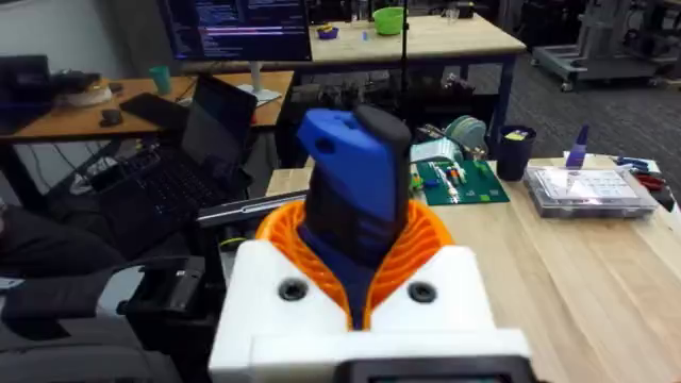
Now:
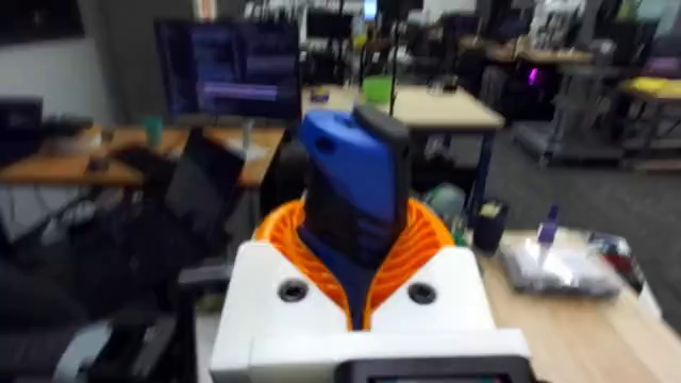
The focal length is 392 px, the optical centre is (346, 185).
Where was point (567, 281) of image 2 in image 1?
[597, 205]
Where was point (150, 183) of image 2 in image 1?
[165, 132]
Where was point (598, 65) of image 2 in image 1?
out of view
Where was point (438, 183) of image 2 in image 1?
[456, 116]
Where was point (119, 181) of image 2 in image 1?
[135, 132]
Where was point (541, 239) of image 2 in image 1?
[568, 165]
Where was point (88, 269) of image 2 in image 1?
[116, 219]
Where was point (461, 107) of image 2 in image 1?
[478, 35]
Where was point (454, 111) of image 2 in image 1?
[471, 39]
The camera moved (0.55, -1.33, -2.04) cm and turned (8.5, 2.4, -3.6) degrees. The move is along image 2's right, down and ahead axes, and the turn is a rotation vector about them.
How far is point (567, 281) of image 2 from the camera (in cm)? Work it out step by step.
In image 1: (597, 205)
Lens distortion: small
With the camera's turn undone = (597, 205) rotated by (-8.5, -2.4, 3.6) degrees = (576, 278)
Parallax in x = 576 - 567 = 9 px, too small to triangulate
Depth by eye ≈ 76.3 cm
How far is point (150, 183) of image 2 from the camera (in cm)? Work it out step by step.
In image 1: (165, 132)
Lens distortion: small
With the camera's turn undone = (165, 132) rotated by (-8.5, -2.4, 3.6) degrees = (149, 178)
Parallax in y = 178 - 183 = -5 px, too small to triangulate
Depth by eye ≈ 140.5 cm
